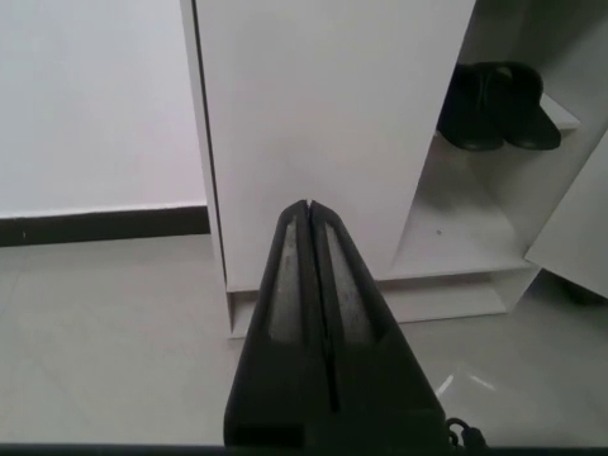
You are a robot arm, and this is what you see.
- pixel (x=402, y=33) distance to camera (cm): 31.0
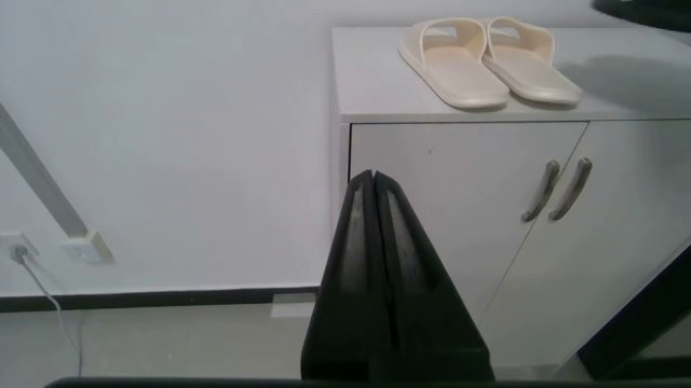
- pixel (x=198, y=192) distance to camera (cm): 60.3
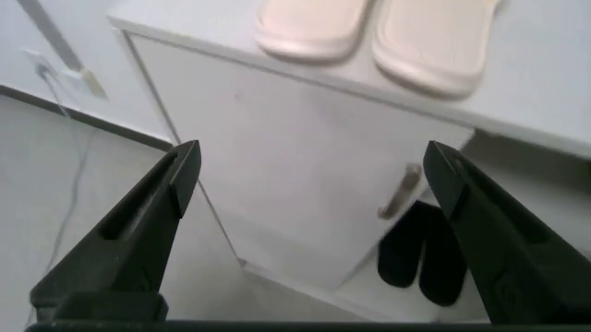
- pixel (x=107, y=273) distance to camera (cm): 6.4
